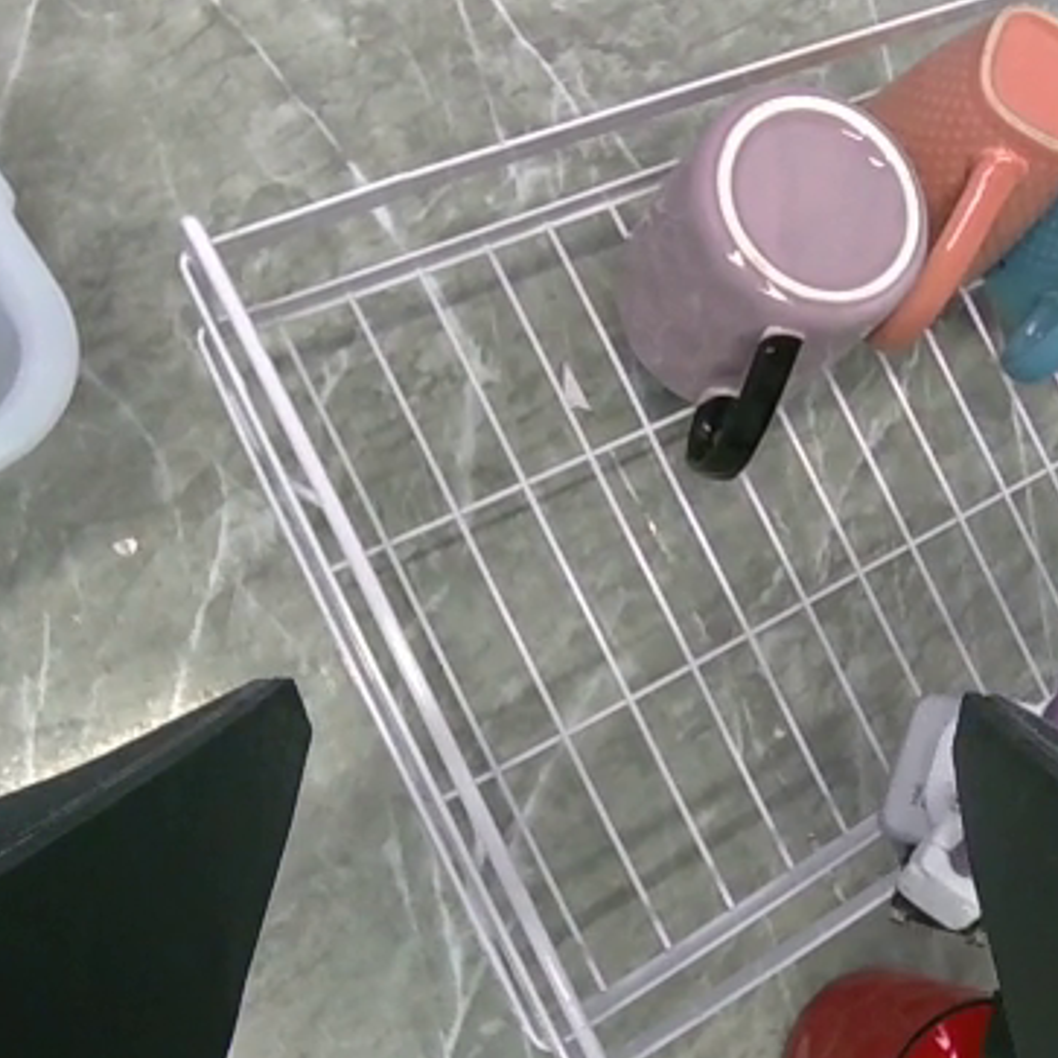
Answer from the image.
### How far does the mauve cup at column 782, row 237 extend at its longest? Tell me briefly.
Roughly 4.5 inches.

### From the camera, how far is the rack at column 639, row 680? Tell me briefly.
17.9 inches.

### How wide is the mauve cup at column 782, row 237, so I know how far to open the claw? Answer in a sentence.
I'd estimate 3.1 inches.

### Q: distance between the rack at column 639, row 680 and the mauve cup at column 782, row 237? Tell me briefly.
approx 7.2 inches

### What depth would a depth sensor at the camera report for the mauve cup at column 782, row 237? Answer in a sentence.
The camera is 14.0 inches from the mauve cup at column 782, row 237.

